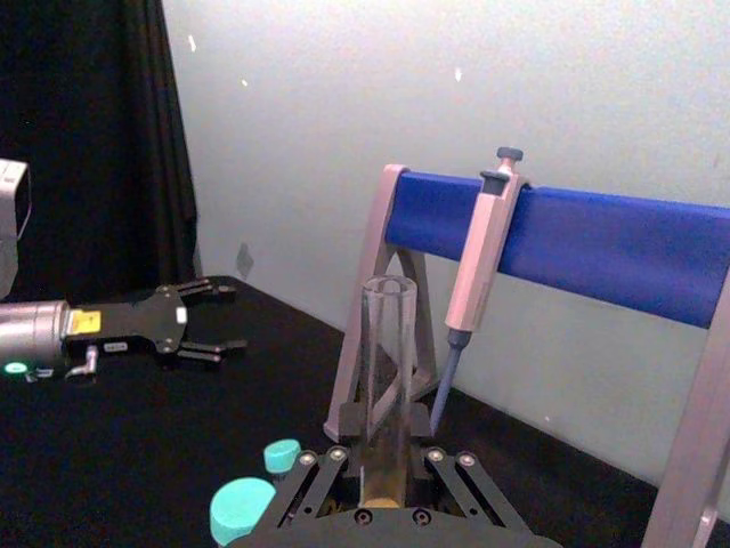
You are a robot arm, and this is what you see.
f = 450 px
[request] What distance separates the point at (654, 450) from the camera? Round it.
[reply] 16 inches.
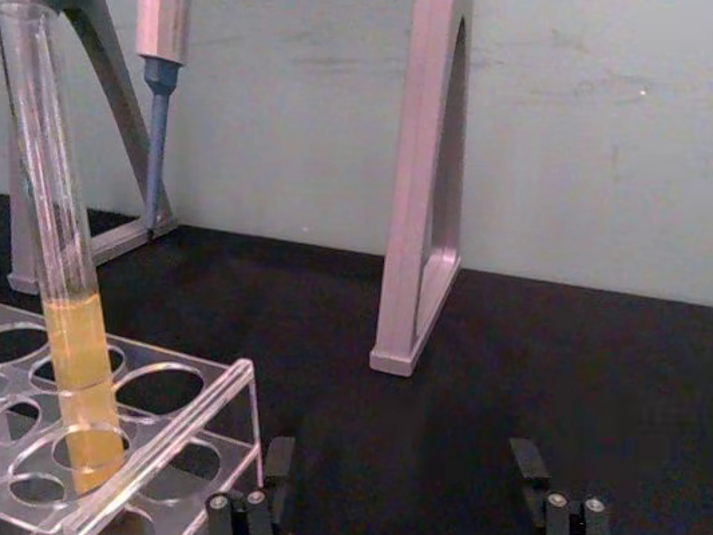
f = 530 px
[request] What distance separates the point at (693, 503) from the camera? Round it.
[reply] 9 inches.
